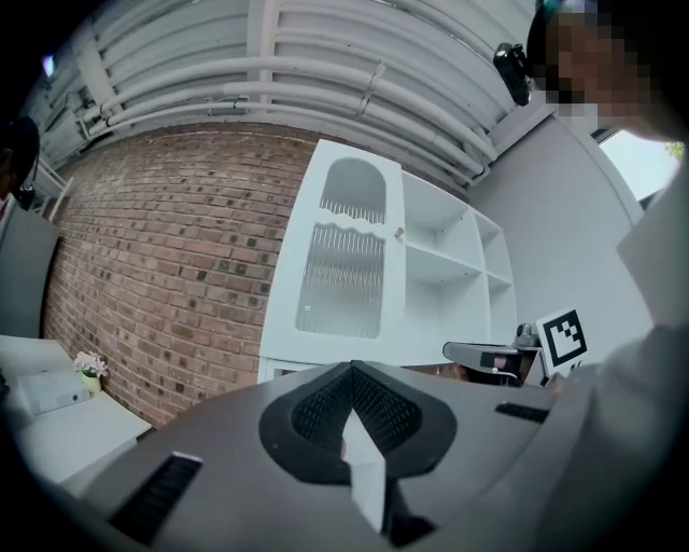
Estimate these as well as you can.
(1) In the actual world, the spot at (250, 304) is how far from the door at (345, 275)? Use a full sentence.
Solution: Going straight from the spot at (250, 304) to the door at (345, 275) covers 417 mm.
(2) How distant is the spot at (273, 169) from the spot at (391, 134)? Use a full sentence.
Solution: The 3D distance between the spot at (391, 134) and the spot at (273, 169) comes to 792 mm.
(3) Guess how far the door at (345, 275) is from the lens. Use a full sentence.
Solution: From the viewpoint of this photo, the door at (345, 275) is 363 mm away.
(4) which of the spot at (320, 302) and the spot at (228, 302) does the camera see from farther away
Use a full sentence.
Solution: Between the spot at (320, 302) and the spot at (228, 302), the object deeper in the scene is the spot at (228, 302).
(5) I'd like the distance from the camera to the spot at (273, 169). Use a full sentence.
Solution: The estimated depth of the spot at (273, 169) from the camera is 719 mm.
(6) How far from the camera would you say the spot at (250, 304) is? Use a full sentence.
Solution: The spot at (250, 304) appears at a camera distance of 553 mm.
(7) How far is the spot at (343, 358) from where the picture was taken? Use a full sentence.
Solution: The spot at (343, 358) sits 306 mm from the camera.
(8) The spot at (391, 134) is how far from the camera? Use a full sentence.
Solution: The camera is separated from the spot at (391, 134) by 855 mm.
